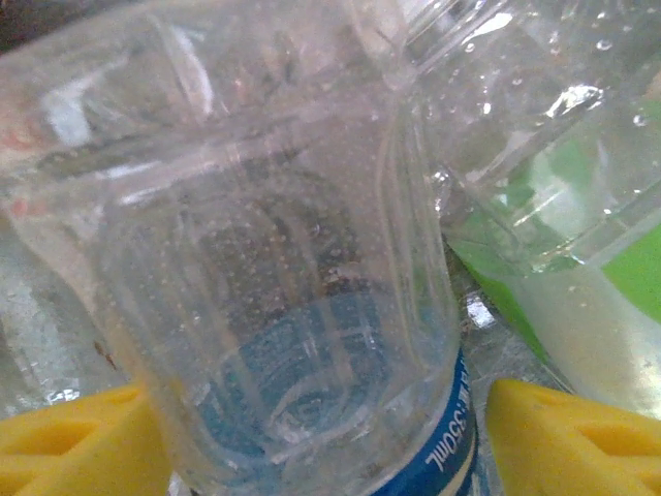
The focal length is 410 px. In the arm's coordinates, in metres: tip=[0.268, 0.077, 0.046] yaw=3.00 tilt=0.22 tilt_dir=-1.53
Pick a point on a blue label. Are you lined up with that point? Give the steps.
Blue label: pixel (455, 444)
Spot straight below the gripper: (340, 333)
Gap right in the image ≈ 0.026 m
Gap up in the image ≈ -0.006 m
Image right, in the arm's axes = (cos(yaw), sin(yaw)) = (cos(3.00), sin(3.00)) = (-0.990, 0.141)
Image up, in the arm's axes = (-sin(yaw), cos(yaw)) = (-0.141, -0.990)
Move = gap right · image right + gap up · image up = 0.026 · (-0.990, 0.141) + (-0.006) · (-0.141, -0.990) = (-0.025, 0.010) m
New position = tip + move = (0.268, 0.077) + (-0.025, 0.010) = (0.243, 0.087) m
Distance to move = √((-0.025)² + 0.010²) = 0.027 m
Lined up (within 0.02 m)? 0.027 ≥ 0.02, so no
